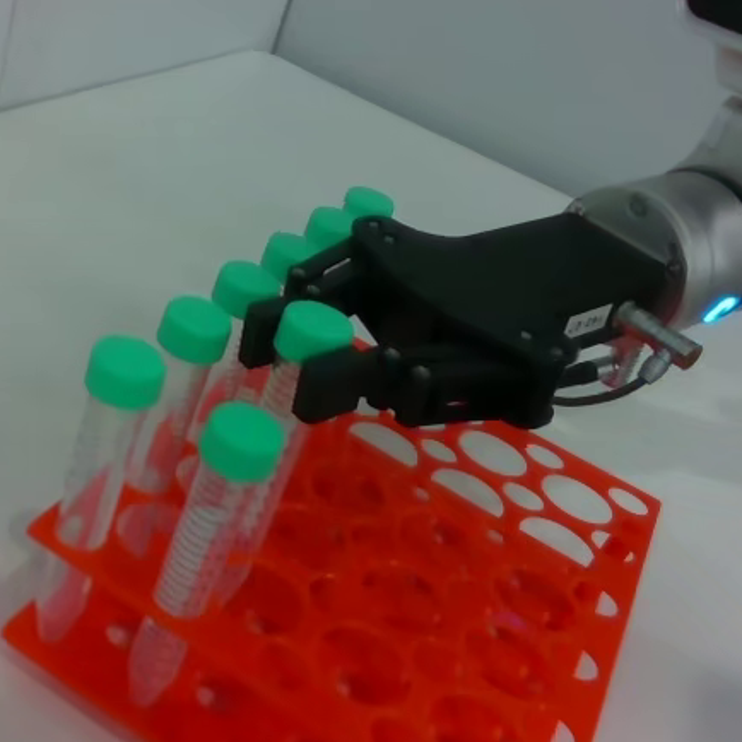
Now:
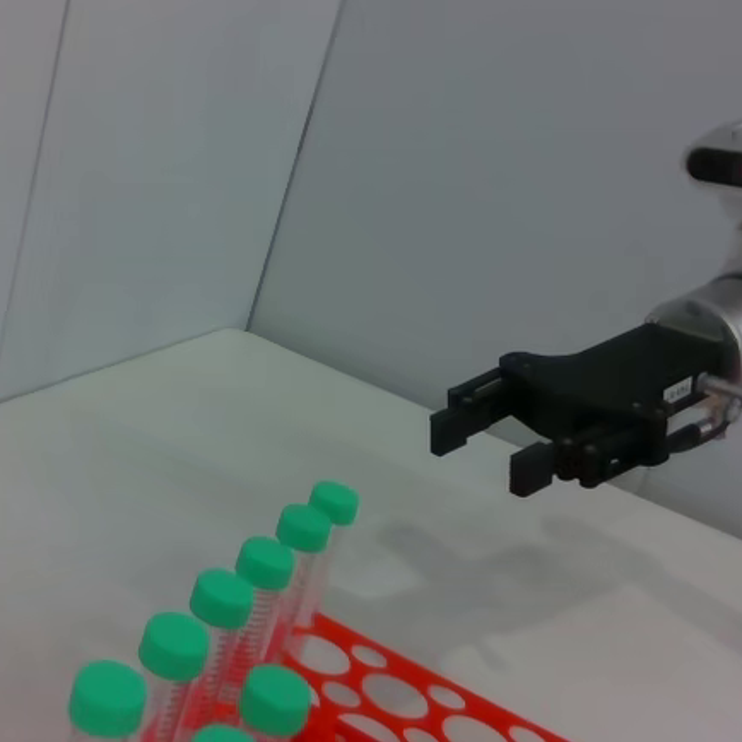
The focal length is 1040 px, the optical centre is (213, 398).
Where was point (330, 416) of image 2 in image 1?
[358, 145]
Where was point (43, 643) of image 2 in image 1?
[57, 349]
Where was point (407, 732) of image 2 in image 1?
[424, 443]
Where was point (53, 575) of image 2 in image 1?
[66, 286]
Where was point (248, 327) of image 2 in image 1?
[275, 49]
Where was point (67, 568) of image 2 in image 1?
[80, 280]
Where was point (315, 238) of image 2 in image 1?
out of view
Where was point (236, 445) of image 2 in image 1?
[258, 169]
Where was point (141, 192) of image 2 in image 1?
out of view
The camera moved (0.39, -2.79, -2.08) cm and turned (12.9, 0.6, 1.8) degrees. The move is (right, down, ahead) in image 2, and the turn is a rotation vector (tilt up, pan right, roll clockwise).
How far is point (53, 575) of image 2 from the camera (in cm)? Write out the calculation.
In image 1: (66, 286)
Lens distortion: small
Without the rotation = (66, 286) rotated by (-12.9, -0.6, -1.8) degrees = (55, 526)
Parallax in y = 526 - 575 = -49 px
Pixels from centre = 526 - 398 = 128 px
Depth = (focal length * move down - pixels from centre * move ahead) / parallax = (1040 * (-2.79) - 128 * (-2.08)) / (-49) = (-2901.6 - (-266.24)) / (-49) = -2635.36 / (-49) = 53.8 cm
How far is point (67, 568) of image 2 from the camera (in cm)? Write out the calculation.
In image 1: (80, 280)
Lens distortion: small
Without the rotation = (80, 280) rotated by (-12.9, -0.6, -1.8) degrees = (69, 520)
Parallax in y = 520 - 568 = -48 px
Pixels from centre = 520 - 398 = 122 px
Depth = (focal length * move down - pixels from centre * move ahead) / parallax = (1040 * (-2.79) - 122 * (-2.08)) / (-48) = (-2901.6 - (-253.76)) / (-48) = -2647.84 / (-48) = 55.2 cm
